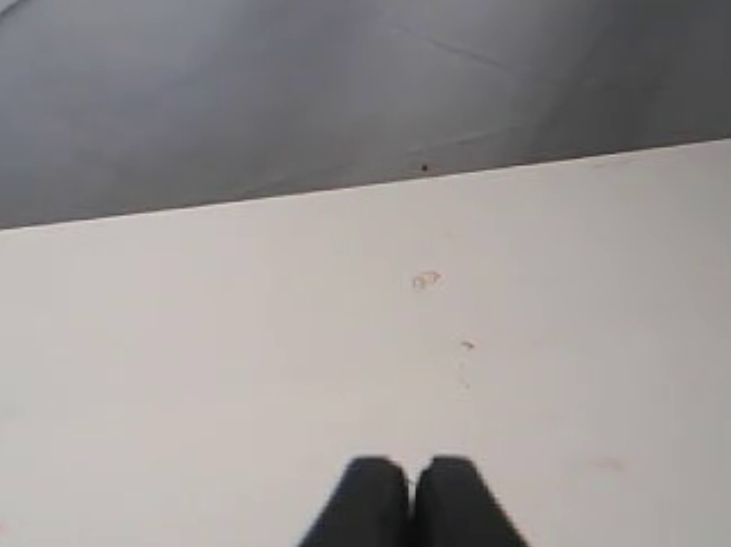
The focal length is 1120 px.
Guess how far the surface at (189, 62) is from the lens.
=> 0.941 meters
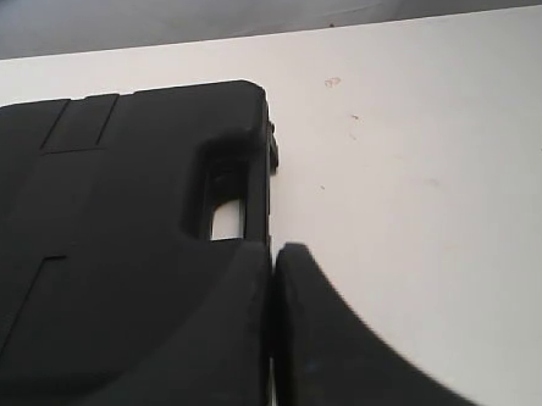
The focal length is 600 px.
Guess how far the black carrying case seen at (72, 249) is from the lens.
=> 0.322 meters
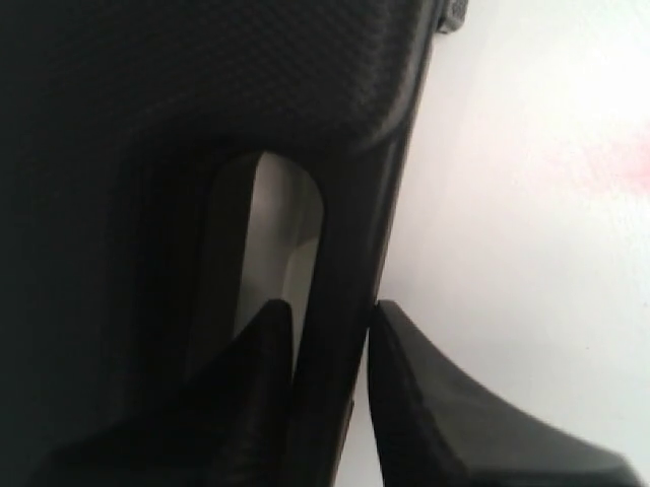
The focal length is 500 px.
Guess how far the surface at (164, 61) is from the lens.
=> 0.086 meters
